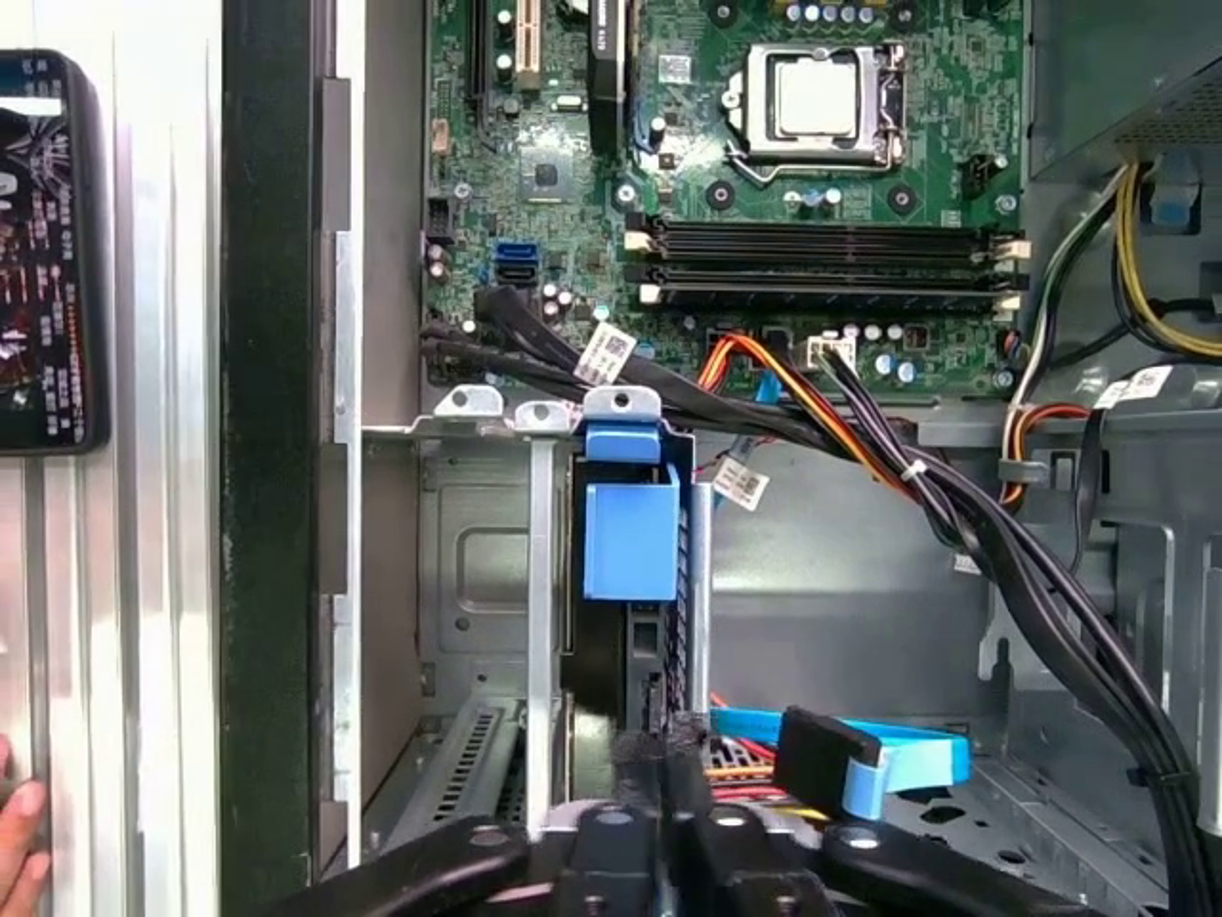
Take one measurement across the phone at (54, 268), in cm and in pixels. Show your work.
Actual size ≈ 16.3 cm
Opposite edges: (54, 52), (54, 453)
Size in pixels = 453 − 52 = 401 px
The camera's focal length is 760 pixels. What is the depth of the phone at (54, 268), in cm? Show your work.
Depth = focal length × actual size ÷ size in pixels = 760 × 16.3 ÷ 401 = 30.9 cm
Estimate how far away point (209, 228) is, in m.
0.321
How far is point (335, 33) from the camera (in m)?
0.154
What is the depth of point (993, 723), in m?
0.329
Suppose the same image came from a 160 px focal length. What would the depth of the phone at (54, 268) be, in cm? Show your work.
Depth = focal length × actual size ÷ size in pixels = 160 × 16.3 ÷ 401 = 6.5 cm
